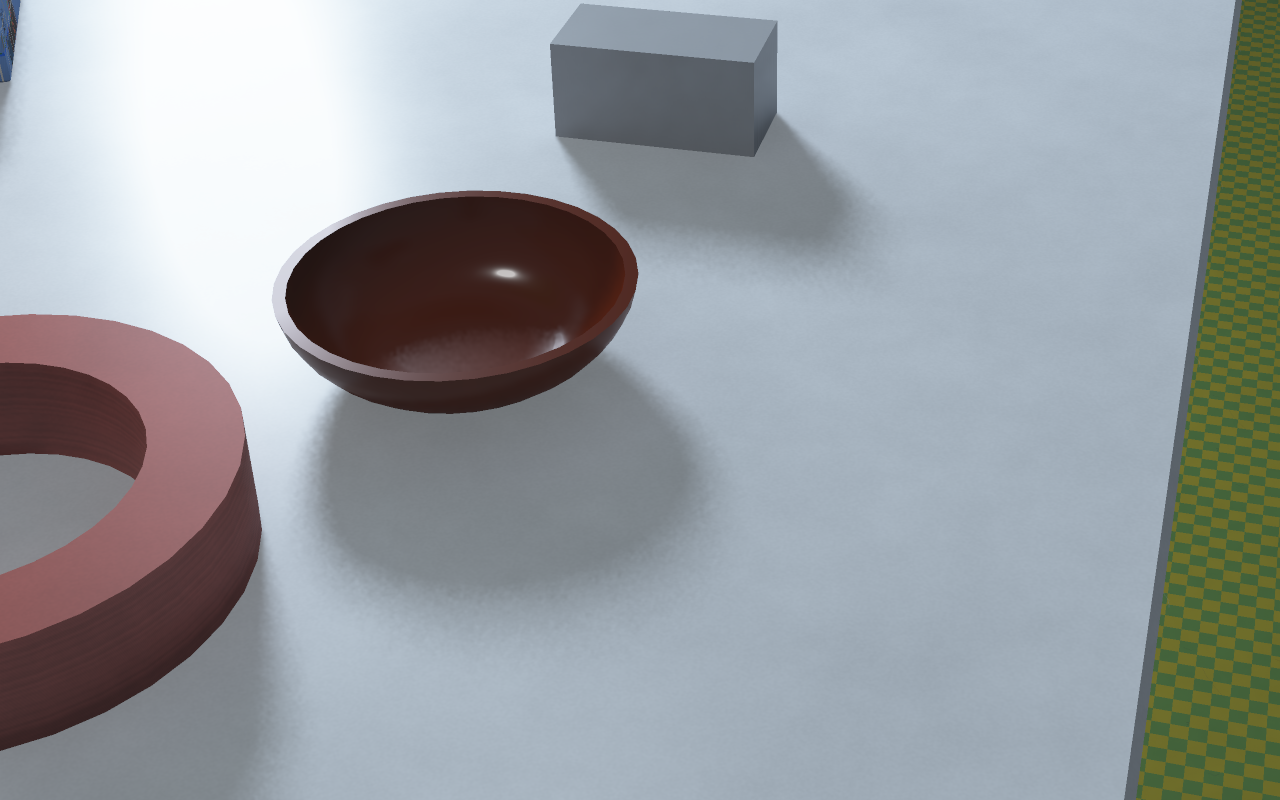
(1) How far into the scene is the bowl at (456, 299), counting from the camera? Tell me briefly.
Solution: Looks like 47.5 centimeters.
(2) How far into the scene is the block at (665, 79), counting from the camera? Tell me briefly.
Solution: Looks like 53.3 centimeters.
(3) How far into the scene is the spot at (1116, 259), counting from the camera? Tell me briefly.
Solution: Looks like 48.8 centimeters.
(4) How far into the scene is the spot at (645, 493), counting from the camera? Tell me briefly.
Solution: Looks like 41.6 centimeters.
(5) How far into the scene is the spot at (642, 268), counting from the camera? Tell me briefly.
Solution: Looks like 49.2 centimeters.
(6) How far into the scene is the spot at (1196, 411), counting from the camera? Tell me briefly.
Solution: Looks like 197.4 centimeters.
